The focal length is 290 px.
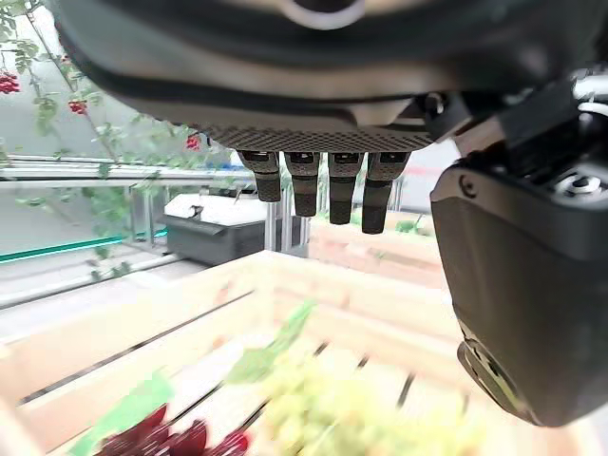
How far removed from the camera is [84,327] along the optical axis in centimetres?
27.5

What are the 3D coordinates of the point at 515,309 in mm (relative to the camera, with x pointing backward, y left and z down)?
(-69, -47, 17)

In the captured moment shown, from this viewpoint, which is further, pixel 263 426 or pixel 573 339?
pixel 263 426

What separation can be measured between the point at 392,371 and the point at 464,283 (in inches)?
12.74

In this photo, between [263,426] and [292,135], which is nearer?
[292,135]

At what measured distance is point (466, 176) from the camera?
65mm

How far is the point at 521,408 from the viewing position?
0.09 meters

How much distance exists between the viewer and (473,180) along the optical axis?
0.06 metres

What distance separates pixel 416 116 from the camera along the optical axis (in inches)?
2.49

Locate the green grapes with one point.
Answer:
(332, 409)

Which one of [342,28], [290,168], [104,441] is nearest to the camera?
[342,28]

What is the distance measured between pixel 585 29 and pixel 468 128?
0.02 meters

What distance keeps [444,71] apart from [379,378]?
0.36 meters

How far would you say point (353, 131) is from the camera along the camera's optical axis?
0.07 meters

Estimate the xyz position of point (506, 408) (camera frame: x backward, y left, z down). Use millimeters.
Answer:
(-101, -66, 60)

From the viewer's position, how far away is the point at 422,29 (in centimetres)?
4.2

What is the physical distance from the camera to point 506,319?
0.07 m
